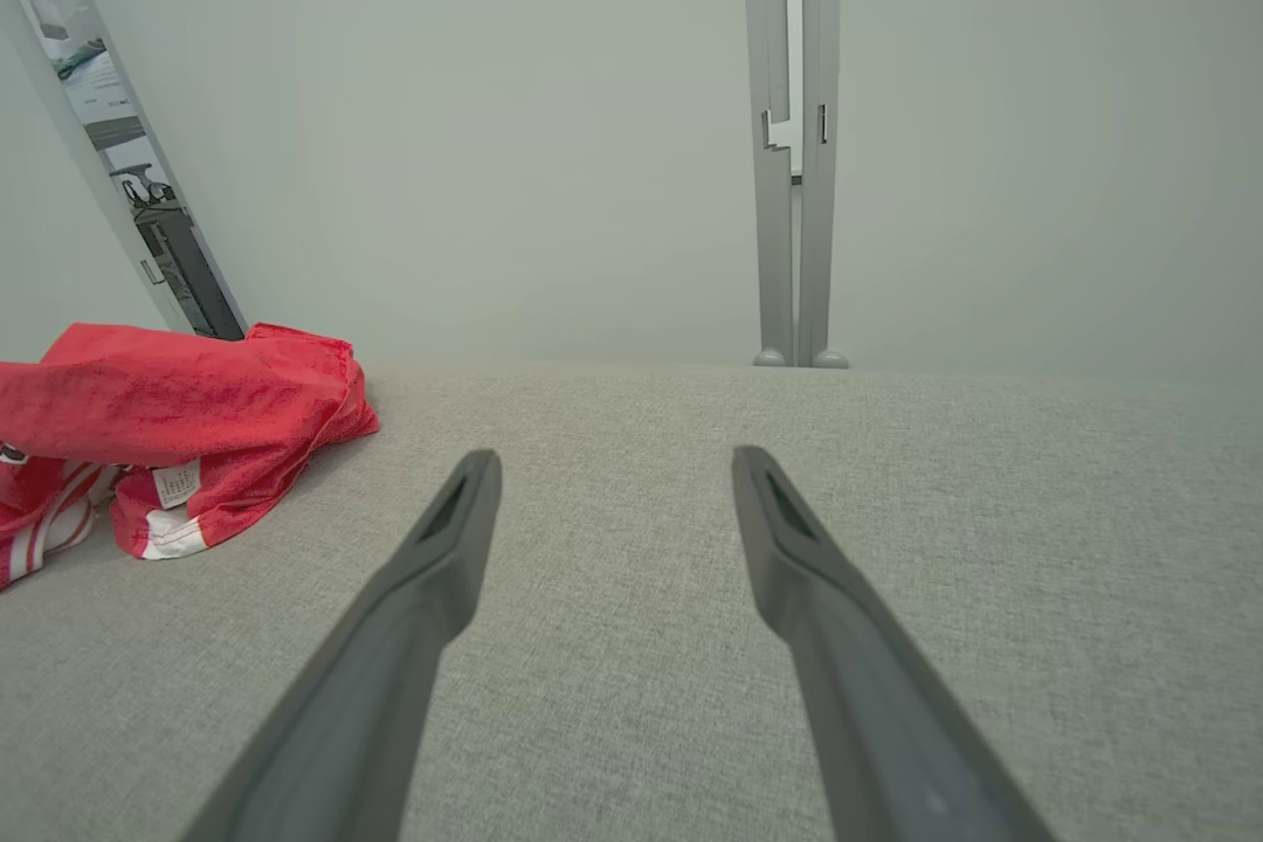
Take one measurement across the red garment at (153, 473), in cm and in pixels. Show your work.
Real size ≈ 13.9 cm
Opposite edges: (121, 326), (172, 557)
Size in pixels = √((172 − 121)² + (557 − 326)²) = 237 px
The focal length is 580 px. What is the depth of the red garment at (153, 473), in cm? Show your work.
Depth = focal length × real size / size in pixels = 580 × 13.9 / 237 = 34.0 cm
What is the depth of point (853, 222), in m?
0.586
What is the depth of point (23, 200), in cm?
66.5
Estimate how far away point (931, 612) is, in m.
0.203
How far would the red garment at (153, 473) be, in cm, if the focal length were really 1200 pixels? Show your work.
Depth = focal length × real size / size in pixels = 1200 × 13.9 / 237 = 70.4 cm
